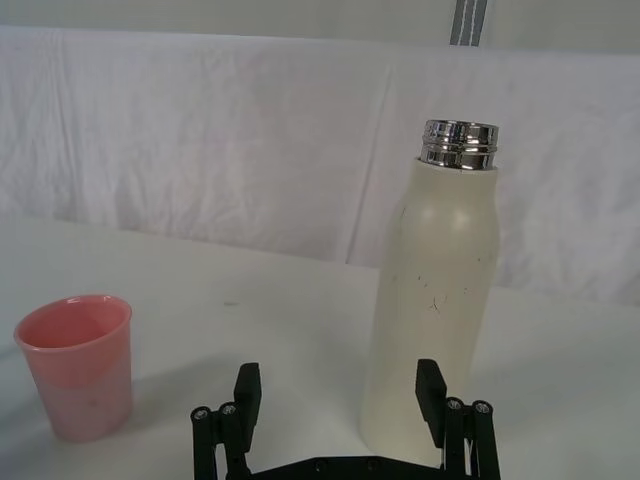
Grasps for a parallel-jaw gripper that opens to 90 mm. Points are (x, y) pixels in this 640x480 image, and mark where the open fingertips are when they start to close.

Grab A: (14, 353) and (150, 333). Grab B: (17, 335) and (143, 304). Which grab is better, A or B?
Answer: A

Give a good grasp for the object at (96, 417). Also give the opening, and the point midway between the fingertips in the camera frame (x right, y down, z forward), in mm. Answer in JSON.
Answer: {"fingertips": [[1, 376], [149, 336]], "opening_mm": 89, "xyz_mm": [-168, 76, 273]}

